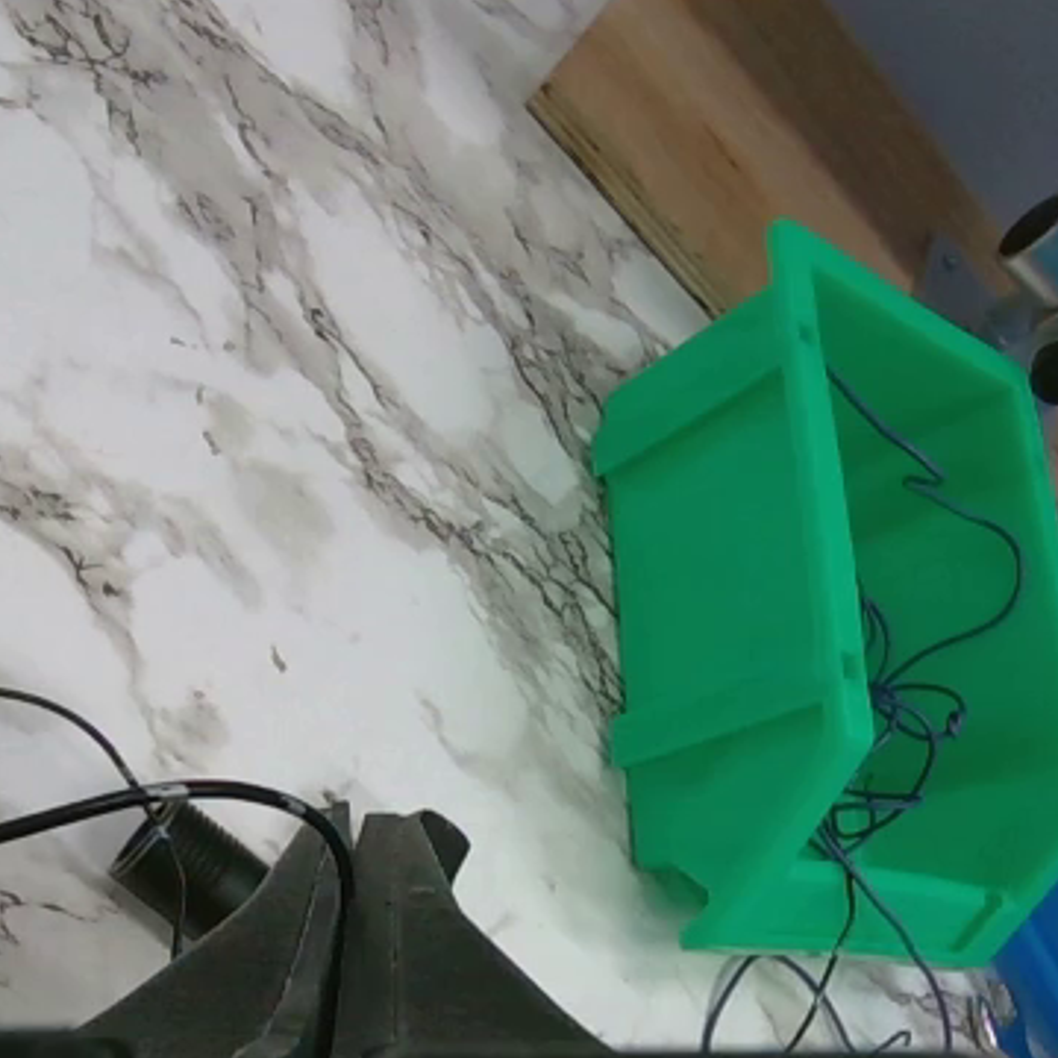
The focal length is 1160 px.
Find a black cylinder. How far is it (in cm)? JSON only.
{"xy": [183, 862], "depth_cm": 21.8}
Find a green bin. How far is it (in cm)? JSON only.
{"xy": [765, 506], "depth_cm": 28.2}
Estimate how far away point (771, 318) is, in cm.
28.9
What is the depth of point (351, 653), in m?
0.276
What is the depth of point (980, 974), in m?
0.387
